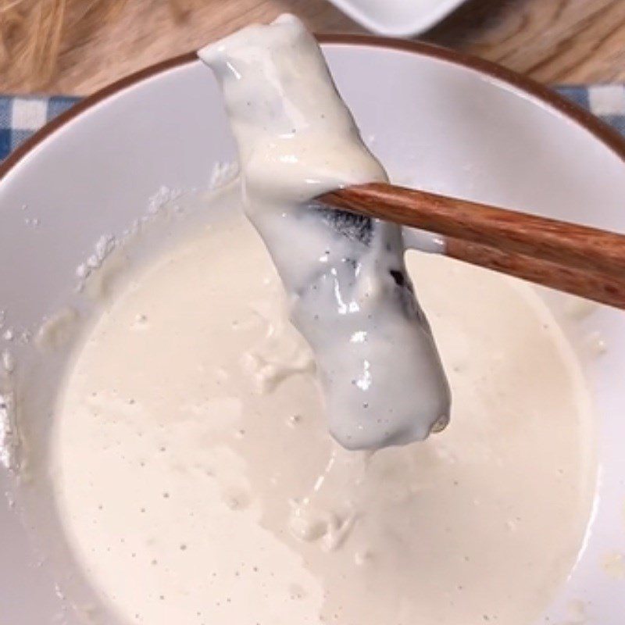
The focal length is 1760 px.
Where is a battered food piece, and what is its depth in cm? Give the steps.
Position in the image: (326, 240)
Edge pixels: (251, 27), (405, 443)
Apparent span = √((405 - 251)² + (443 - 27)²) = 444 px
Physical span ≈ 7.6 cm
Distance from the camera = focal length · physical span / apparent span = 1760 · 7.6 / 444 = 30.1 cm
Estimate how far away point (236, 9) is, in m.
0.397
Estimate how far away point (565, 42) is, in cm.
38.5
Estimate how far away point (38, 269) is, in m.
0.367
